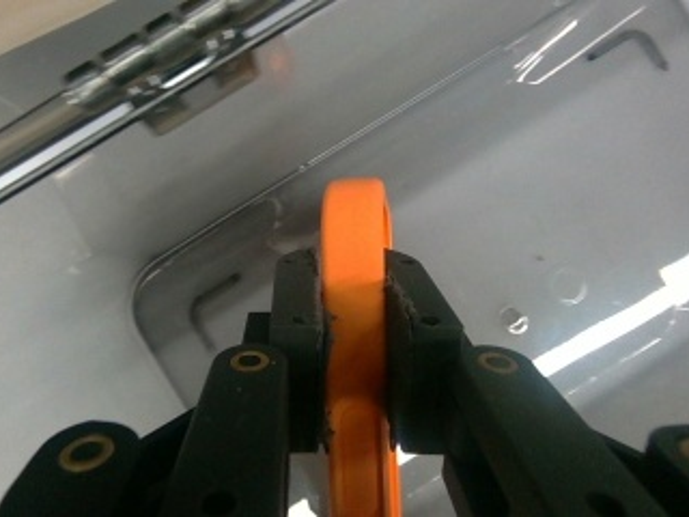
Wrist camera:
The box floor at column 545, row 203 is how far from the camera? Measure in m.
Answer:
~0.170 meters
What's the distance from my viewpoint to the point at column 293, row 173? Measure in m.
Answer:
~0.162 meters
Could you tell me how far apart the point at column 293, row 173 and the box floor at column 545, row 203 really are? Measure in m.
Answer:
~0.089 meters
Camera-wise, the point at column 11, row 149 or the point at column 597, row 401, which is closer?
Answer:
the point at column 11, row 149
Which is the more faraway one, the point at column 427, row 444 or the point at column 466, row 203?
Answer:
the point at column 466, row 203
Tell me how far it is between the point at column 11, row 149 and the point at column 466, row 203. Measure in m.
Answer:
~0.137 meters
i need the depth for the point at column 681, row 102
Measure in m.
Answer:
~0.175 meters
what depth is the point at column 113, row 287 at
Measure in m.
Answer:
~0.156 meters
